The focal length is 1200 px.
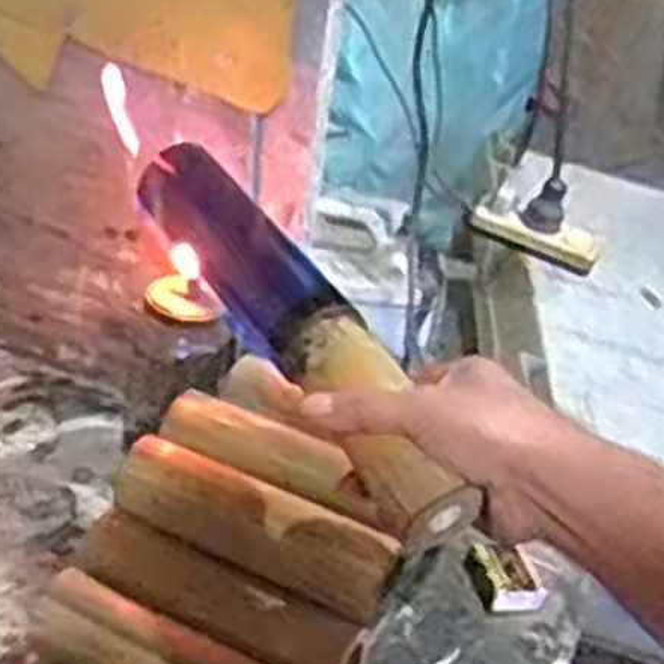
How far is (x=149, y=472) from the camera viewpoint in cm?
72.4

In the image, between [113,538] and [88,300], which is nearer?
[113,538]

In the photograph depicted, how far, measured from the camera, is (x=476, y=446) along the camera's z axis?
0.555 meters

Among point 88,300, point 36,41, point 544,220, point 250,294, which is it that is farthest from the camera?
point 544,220

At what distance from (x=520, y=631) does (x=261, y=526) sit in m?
0.195

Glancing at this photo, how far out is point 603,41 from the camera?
6.308 ft

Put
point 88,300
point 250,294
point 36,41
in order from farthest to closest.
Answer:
point 88,300 > point 36,41 > point 250,294

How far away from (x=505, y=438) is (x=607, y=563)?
69 millimetres

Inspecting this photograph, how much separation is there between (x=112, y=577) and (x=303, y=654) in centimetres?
12.2

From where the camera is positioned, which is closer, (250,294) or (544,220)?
(250,294)

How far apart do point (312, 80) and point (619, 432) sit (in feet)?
1.860

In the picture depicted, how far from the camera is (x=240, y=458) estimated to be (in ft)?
2.465

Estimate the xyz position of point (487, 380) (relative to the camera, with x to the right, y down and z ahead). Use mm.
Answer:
(73, 23, 583)

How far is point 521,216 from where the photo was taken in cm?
103.1

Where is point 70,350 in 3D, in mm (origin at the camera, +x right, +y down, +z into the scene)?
(-206, 14, 929)

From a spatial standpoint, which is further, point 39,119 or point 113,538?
point 39,119

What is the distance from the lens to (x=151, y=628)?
653 millimetres

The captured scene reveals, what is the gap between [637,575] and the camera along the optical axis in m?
0.515

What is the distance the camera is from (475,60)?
1.595 meters

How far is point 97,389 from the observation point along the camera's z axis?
3.017 ft

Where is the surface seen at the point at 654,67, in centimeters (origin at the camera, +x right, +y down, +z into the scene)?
(49.2, -40.6, 195.4)

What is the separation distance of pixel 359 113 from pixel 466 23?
0.297 metres

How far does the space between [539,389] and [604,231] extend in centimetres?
28.6
